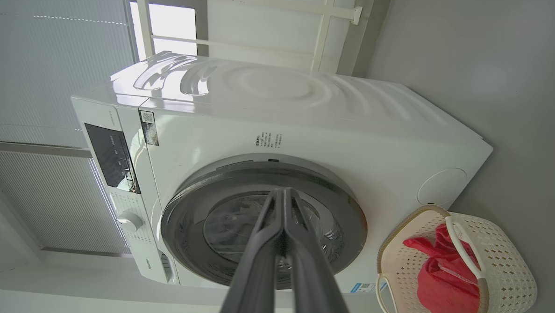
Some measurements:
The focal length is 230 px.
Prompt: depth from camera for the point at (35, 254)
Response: Approximately 1.738 meters

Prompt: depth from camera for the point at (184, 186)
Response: Approximately 0.437 meters

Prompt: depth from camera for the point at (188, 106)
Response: Approximately 0.412 meters

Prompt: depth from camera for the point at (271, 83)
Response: Approximately 0.569 meters

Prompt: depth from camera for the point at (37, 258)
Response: Approximately 1.748 meters

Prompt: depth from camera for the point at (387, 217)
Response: Approximately 0.538 meters

